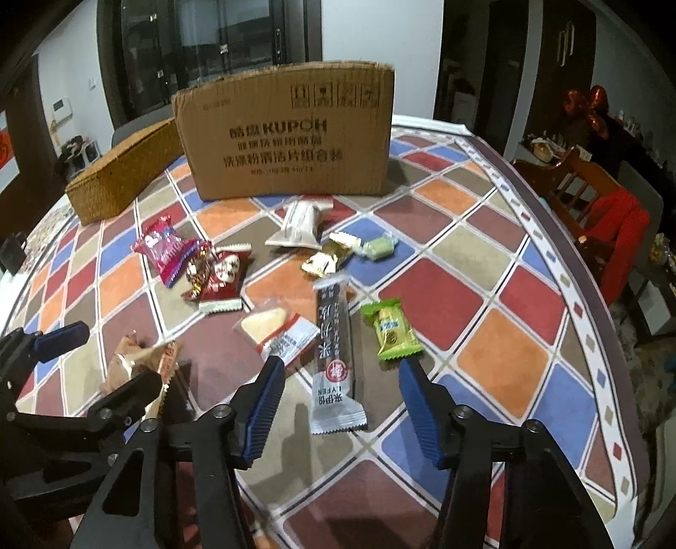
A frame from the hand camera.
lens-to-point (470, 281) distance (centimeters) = 21
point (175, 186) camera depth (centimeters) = 34
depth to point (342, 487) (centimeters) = 12
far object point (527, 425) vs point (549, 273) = point (549, 273)
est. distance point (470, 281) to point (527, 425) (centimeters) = 16
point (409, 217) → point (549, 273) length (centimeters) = 17
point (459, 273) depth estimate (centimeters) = 21
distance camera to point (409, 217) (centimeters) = 26
